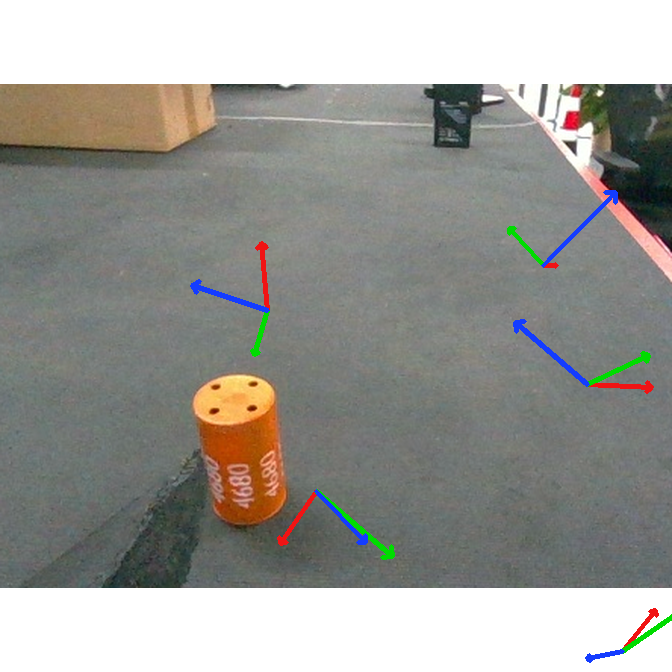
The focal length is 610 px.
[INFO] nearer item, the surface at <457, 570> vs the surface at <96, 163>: surface at <457, 570>
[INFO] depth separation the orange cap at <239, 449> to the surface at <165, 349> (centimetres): 21
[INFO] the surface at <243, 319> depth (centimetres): 60
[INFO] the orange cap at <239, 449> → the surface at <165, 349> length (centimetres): 24
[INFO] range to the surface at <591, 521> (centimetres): 36
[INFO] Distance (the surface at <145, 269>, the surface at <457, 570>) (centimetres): 51
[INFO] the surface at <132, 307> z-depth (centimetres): 62
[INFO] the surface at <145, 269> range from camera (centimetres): 71
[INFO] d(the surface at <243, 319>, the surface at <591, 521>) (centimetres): 37
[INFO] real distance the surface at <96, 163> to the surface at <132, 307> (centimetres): 60
